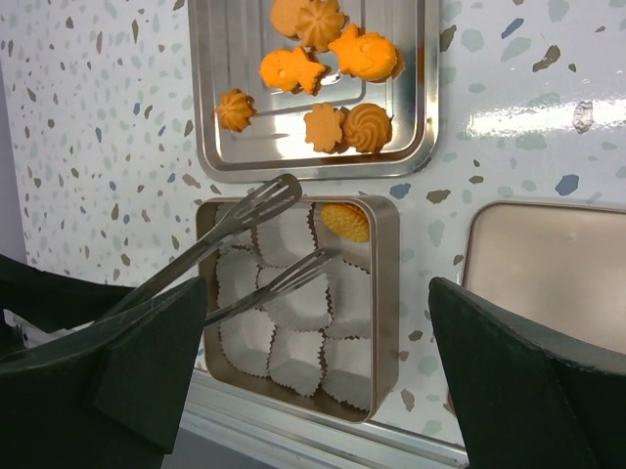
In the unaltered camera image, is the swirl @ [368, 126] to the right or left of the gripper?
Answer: right
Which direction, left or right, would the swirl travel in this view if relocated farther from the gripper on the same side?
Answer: right
